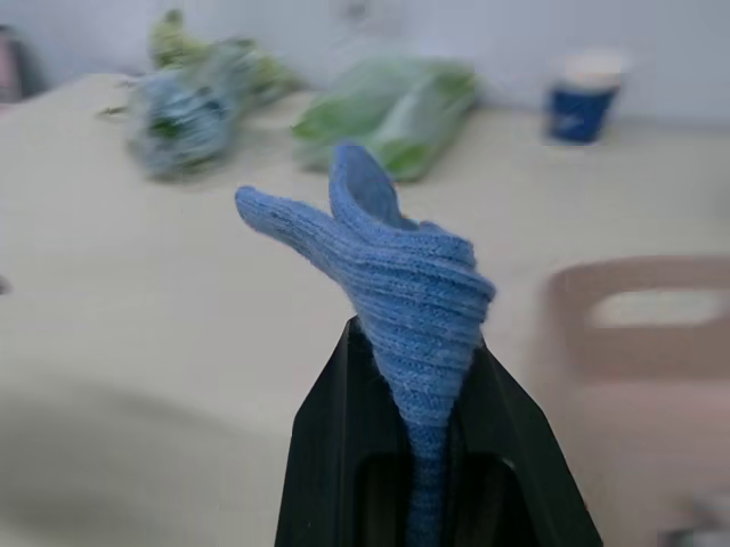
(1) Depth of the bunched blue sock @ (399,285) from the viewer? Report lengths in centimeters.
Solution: approx. 6.4 centimeters
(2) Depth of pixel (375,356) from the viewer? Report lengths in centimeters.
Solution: approx. 6.8 centimeters
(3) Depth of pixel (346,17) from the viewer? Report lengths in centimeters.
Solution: approx. 60.4 centimeters
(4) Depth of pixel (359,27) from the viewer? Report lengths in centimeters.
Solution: approx. 60.6 centimeters
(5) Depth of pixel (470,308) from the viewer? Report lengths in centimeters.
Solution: approx. 6.5 centimeters
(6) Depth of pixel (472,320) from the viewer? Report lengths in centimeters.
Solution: approx. 6.6 centimeters
